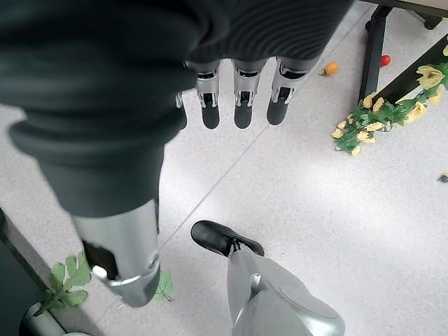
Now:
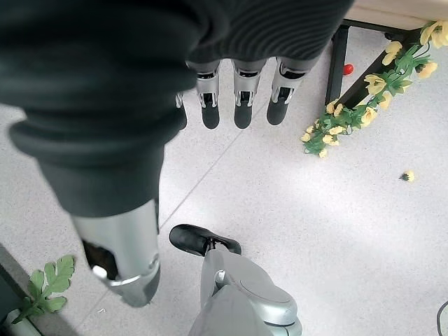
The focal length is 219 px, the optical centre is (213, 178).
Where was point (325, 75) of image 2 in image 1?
[359, 67]
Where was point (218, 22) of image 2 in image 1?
on the gripper
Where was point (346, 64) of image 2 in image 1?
[383, 54]
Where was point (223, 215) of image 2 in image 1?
[246, 214]
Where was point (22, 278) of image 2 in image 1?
[43, 271]
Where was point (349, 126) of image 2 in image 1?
[389, 122]
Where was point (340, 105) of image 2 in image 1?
[381, 99]
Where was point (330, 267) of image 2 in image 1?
[359, 272]
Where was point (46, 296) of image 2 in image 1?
[67, 289]
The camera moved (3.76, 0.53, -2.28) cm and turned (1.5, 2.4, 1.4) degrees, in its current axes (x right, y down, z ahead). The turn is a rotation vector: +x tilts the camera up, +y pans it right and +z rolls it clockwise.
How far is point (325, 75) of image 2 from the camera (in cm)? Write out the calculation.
Match in image 1: (359, 67)
Lens distortion: small
Without the rotation = (359, 67) rotated by (-1.5, -2.4, -1.4) degrees = (342, 74)
Shift in x = 342 − 325 = 17 px
Pixels from centre = 342 − 213 = 129 px
Depth = (focal length × move right − pixels from centre × move ahead) ÷ shift = (219 × 3.76 − 129 × (-2.28)) ÷ 17 = (823.44 − (-294.12)) ÷ 17 = 1117.56 ÷ 17 = 65.7 cm
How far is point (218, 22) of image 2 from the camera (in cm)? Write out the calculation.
Match in image 1: it moves with the camera, so can't triangulate
Depth by eye ≈ 6.1 cm
